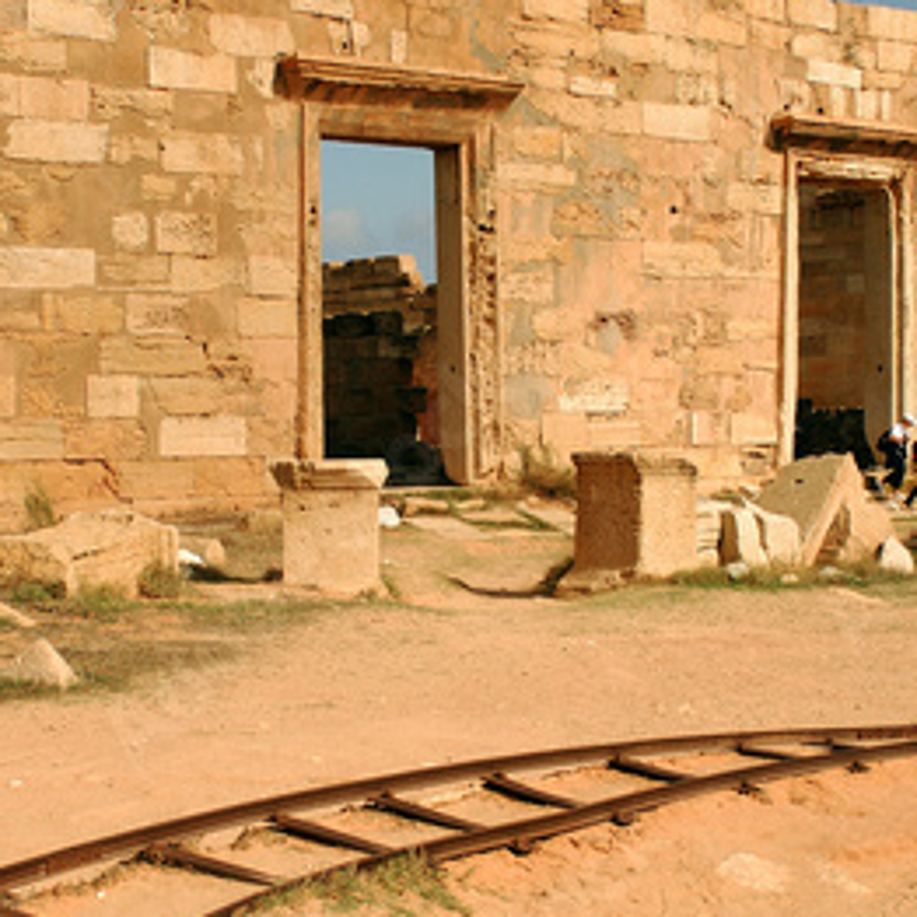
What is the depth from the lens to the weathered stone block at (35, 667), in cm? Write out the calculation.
Opposite edges: (2, 673), (75, 673)
Physical span across the view ≈ 34.9 cm
Span in pixels = 75 − 2 = 73 px
Focal length ≈ 1620 px
Depth = focal length × physical span ÷ span in pixels = 1620 × 34.9 ÷ 73 = 774.5 cm
